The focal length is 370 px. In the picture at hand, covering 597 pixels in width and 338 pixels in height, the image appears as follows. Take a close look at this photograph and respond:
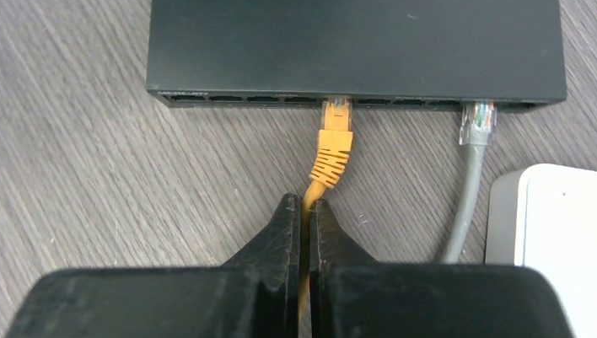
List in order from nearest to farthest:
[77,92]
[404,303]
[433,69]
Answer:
[404,303]
[433,69]
[77,92]

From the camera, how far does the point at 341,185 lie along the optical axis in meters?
0.154

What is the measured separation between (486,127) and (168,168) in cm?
13.2

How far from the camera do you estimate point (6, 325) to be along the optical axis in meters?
0.145

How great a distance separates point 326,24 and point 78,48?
0.106 metres

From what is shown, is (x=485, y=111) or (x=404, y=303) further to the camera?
(x=485, y=111)

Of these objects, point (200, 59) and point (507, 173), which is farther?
point (507, 173)

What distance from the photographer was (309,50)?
0.136 metres

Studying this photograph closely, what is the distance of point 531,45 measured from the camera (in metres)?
0.135

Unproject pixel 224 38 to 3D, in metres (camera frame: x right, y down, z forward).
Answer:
(-0.027, -0.049, 0.136)

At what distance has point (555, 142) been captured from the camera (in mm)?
158

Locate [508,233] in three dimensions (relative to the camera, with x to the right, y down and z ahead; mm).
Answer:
(80, 25, 136)

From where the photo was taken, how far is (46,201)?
0.493 feet

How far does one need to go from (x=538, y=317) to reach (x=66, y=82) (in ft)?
0.585

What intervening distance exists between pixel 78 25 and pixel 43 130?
0.154 feet

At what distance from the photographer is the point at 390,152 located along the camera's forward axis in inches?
6.14

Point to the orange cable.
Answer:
(331, 158)

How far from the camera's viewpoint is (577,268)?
12.7 centimetres
